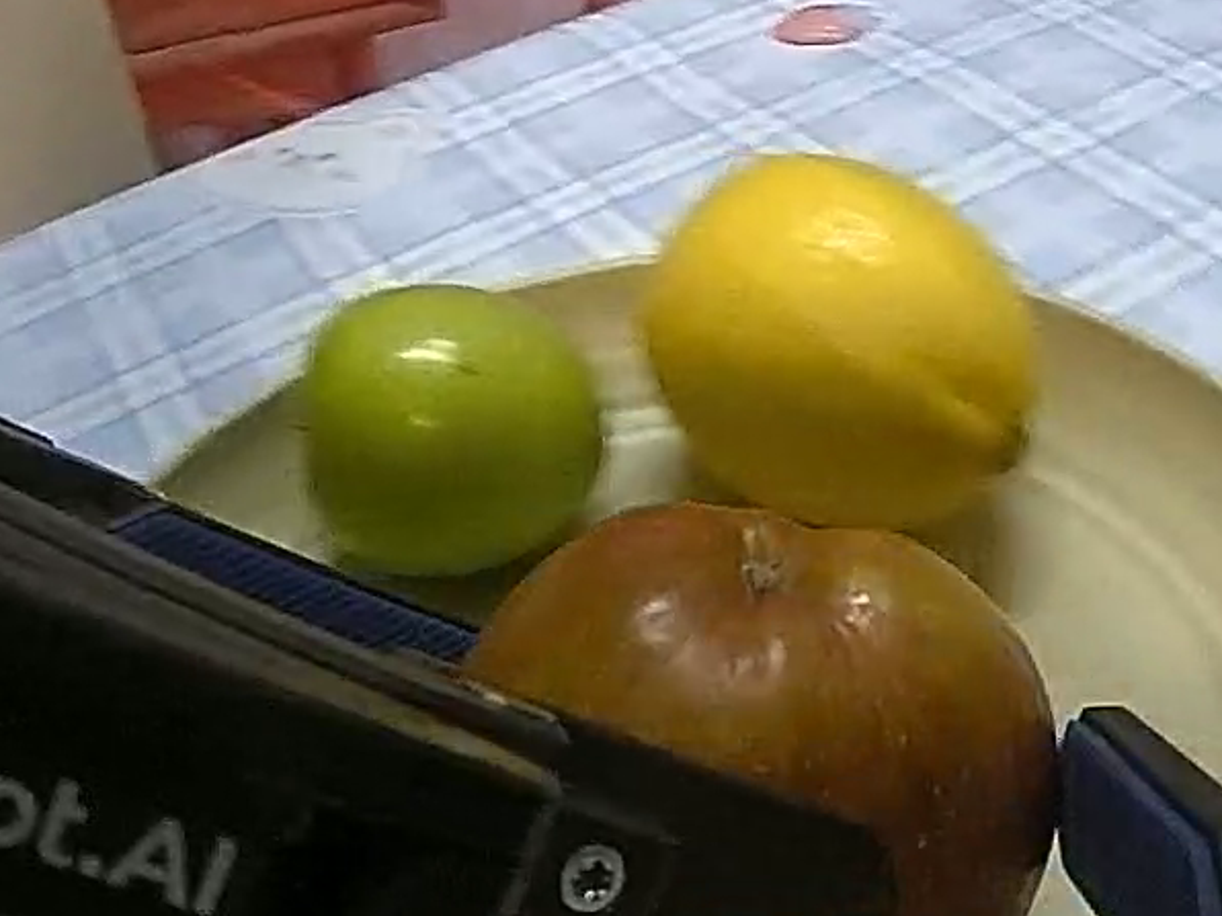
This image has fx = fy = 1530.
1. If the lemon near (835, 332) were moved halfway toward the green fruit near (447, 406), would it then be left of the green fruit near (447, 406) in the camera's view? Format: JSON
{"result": "no"}
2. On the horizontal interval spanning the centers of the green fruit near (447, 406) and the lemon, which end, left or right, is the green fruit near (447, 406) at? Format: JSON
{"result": "left"}
